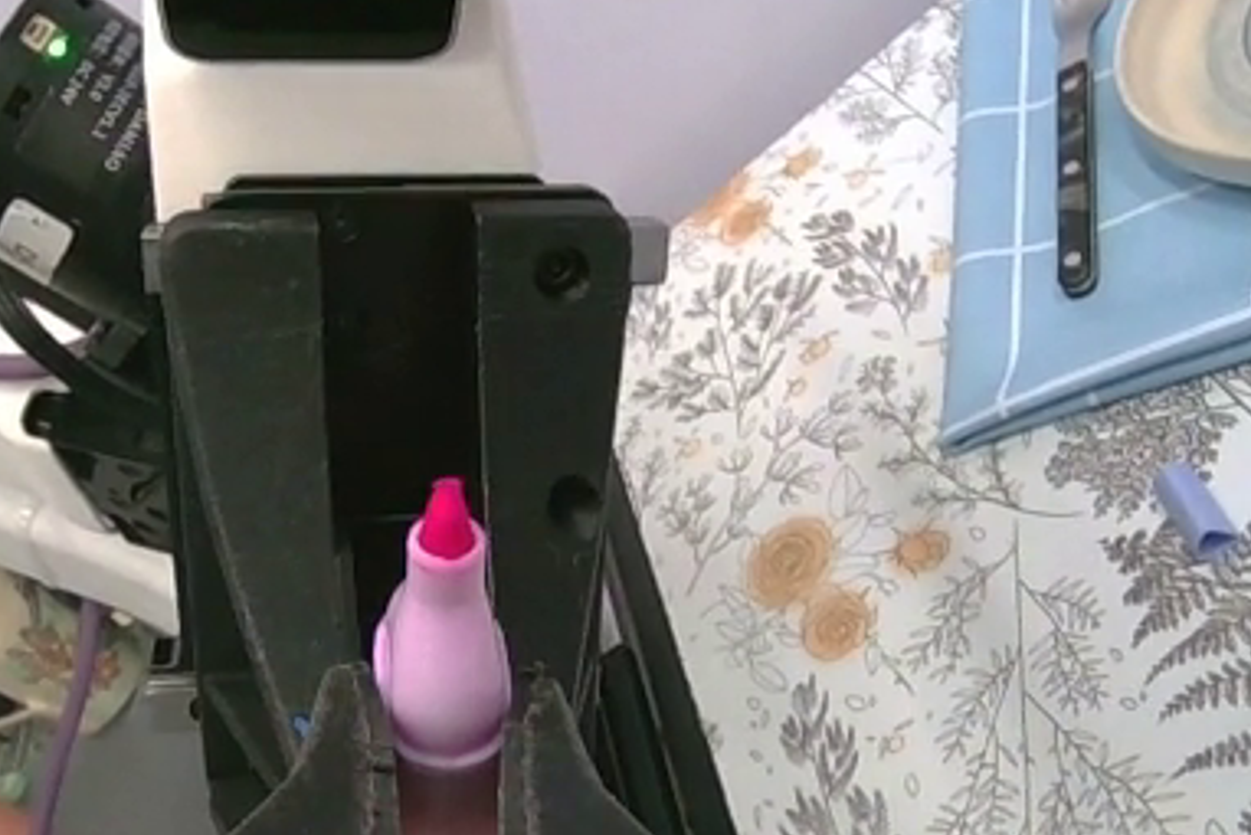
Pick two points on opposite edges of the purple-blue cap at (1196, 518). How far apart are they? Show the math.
True span ≈ 3.3 cm
Endpoints: (1164, 469), (1224, 559)
Span in pixels = √((1224 - 1164)² + (559 - 469)²) = 108 px
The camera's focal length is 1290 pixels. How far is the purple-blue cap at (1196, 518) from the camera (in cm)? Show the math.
Distance from the camera = focal length · true span / span in pixels = 1290 · 3.3 / 108 = 39.4 cm
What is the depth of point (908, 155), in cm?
56.9
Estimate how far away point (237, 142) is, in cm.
18.7
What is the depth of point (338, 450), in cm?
19.4
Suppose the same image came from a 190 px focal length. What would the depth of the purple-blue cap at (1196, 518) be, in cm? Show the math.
Distance from the camera = focal length · true span / span in pixels = 190 · 3.3 / 108 = 5.8 cm
